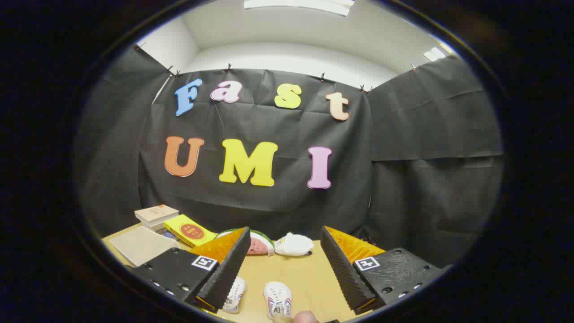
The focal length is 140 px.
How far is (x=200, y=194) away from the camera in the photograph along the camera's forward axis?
789 millimetres

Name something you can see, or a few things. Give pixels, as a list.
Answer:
- wooden table [309,273]

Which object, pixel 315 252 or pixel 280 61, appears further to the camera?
pixel 280 61

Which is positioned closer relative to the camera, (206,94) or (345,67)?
(206,94)

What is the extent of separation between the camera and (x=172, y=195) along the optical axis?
737mm

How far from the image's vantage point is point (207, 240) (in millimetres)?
515

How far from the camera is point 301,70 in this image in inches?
39.07

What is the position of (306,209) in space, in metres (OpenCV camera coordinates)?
(0.102, 0.336, 0.902)

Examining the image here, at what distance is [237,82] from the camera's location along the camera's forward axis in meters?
0.910

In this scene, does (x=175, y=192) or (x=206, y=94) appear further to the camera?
(x=206, y=94)

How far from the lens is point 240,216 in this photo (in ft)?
2.670

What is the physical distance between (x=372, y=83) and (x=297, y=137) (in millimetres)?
1079

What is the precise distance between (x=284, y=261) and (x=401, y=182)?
2.700ft

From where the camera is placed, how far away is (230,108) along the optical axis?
88.4cm

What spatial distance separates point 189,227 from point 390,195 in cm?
119.0

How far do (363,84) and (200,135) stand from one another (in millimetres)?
1495

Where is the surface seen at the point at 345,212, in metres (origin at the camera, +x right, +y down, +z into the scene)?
(0.384, 0.394, 0.931)

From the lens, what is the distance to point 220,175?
2.748 feet
